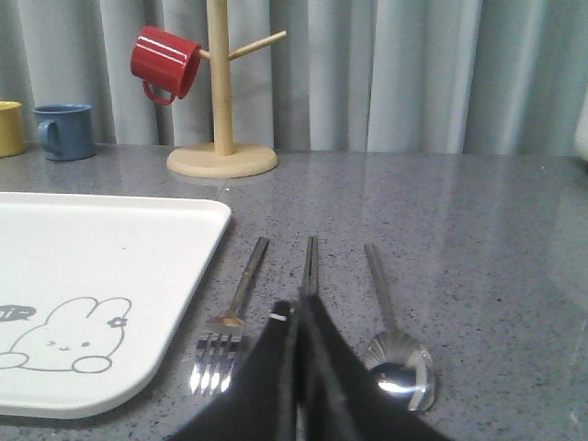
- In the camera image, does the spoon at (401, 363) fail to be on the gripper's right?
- no
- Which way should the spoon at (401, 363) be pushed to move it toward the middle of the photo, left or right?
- left
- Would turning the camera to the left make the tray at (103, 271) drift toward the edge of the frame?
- no
